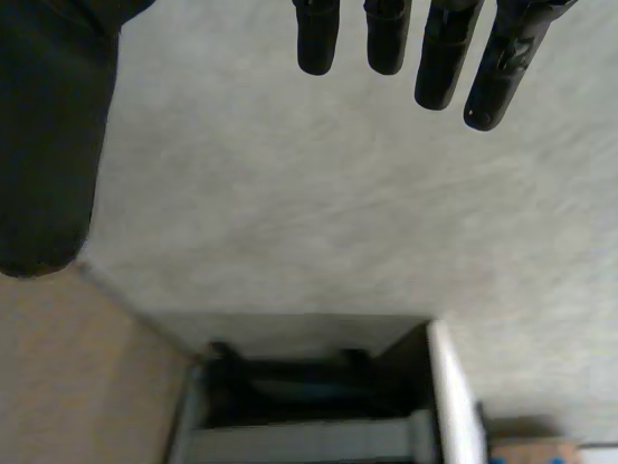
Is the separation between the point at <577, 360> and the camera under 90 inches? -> yes
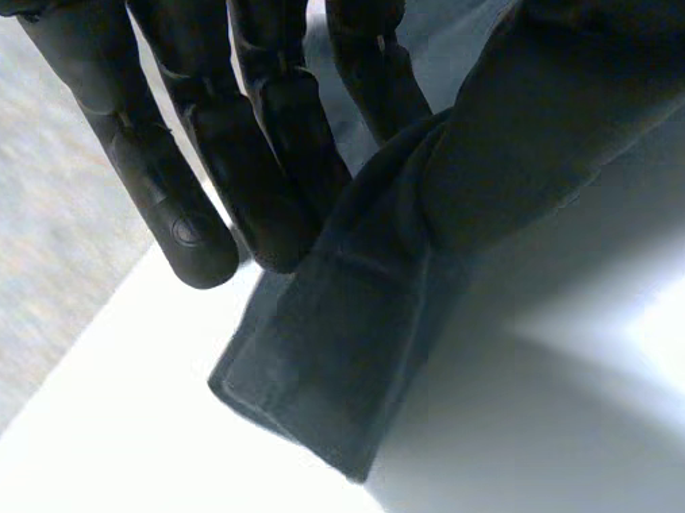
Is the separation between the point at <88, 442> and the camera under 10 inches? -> no
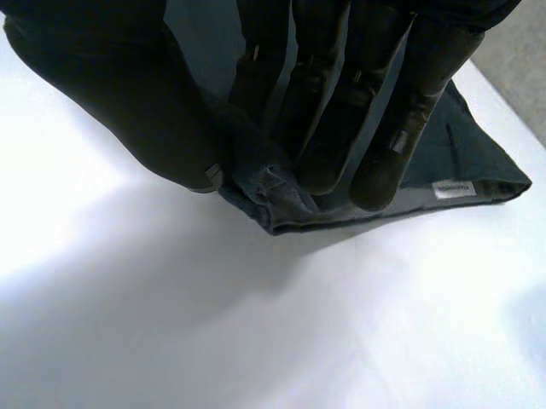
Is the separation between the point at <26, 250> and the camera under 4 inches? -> no
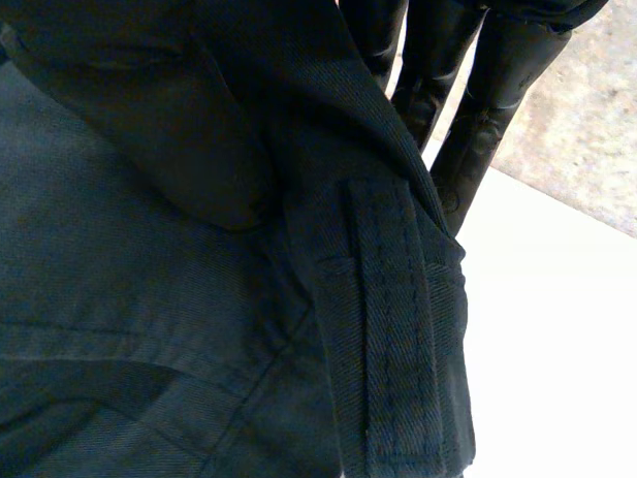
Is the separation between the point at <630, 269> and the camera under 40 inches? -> yes
